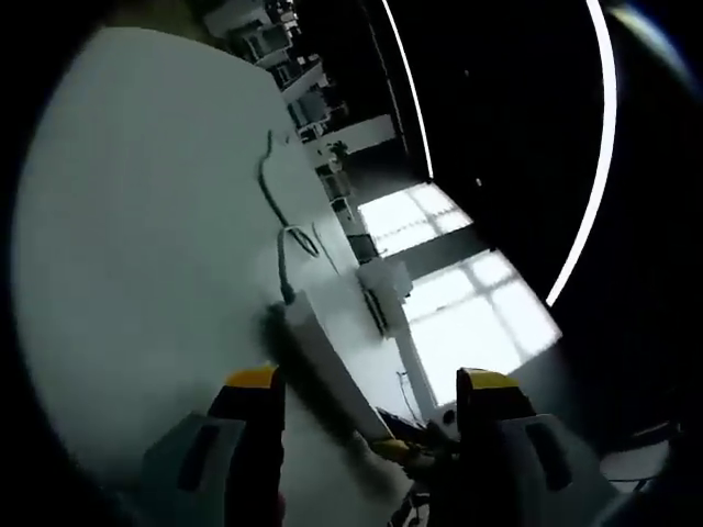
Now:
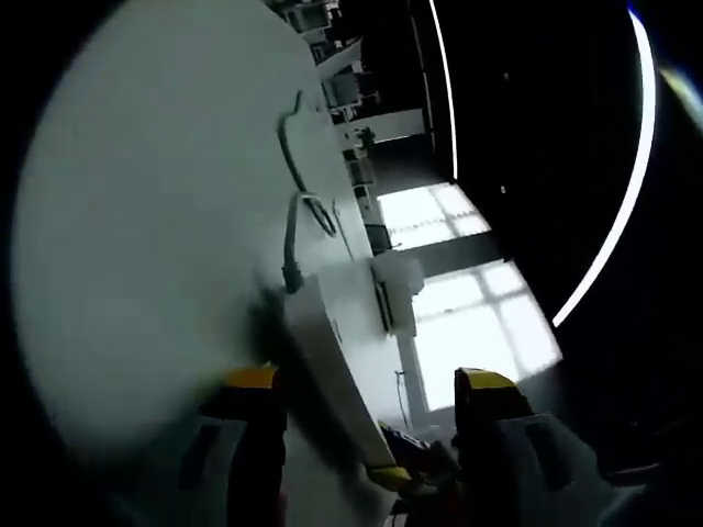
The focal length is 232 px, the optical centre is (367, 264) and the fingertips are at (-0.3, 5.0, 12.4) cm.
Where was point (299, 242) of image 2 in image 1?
[289, 267]
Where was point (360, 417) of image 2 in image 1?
[360, 403]
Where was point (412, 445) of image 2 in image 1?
[409, 425]
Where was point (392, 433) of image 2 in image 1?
[390, 416]
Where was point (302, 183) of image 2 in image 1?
[284, 218]
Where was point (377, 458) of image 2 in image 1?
[376, 432]
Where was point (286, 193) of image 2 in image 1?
[270, 227]
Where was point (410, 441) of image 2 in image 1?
[407, 423]
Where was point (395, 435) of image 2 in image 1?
[393, 418]
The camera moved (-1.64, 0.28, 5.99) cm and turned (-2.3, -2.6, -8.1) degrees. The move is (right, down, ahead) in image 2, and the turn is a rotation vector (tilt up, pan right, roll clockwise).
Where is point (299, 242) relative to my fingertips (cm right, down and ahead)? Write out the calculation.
Match in image 1: (289, 267)
Lens distortion: small
Corrected for the turn = (289, 267) rotated by (2.3, 2.6, 8.1) degrees = (301, 248)
Parallax in y = 248 − 242 = 6 px, too small to triangulate
Depth ≈ 22.8 cm
Right of the camera ≈ -6.9 cm
Down from the camera ≈ -2.3 cm
From the fingertips = (right, down, depth) − fingertips = (-6.9, -2.3, 22.8) − (-0.3, 5.0, 12.4) = (-6.6, -7.3, 10.4) cm
Between the fingers? no
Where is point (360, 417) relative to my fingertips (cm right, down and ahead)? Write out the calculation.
Match in image 1: (360, 403)
Lens distortion: too large to triangulate
Depth ≈ 14.1 cm
Right of the camera ≈ -0.5 cm
Down from the camera ≈ 11.1 cm
From the fingertips = (right, down, depth) − fingertips = (-0.5, 11.1, 14.1) − (-0.3, 5.0, 12.4) = (-0.2, 6.1, 1.7) cm
Between the fingers? no
